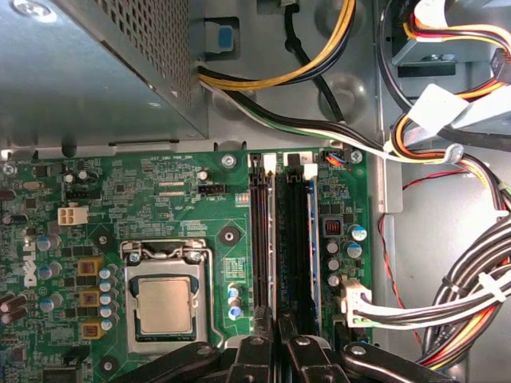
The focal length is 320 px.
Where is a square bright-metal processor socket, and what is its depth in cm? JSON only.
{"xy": [164, 303], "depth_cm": 18.0}
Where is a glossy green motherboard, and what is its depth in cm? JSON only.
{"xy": [144, 183], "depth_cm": 18.6}
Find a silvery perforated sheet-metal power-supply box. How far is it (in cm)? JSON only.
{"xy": [89, 65], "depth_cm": 8.0}
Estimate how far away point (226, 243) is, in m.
0.183
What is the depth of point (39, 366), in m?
0.188
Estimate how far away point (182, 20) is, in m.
0.141
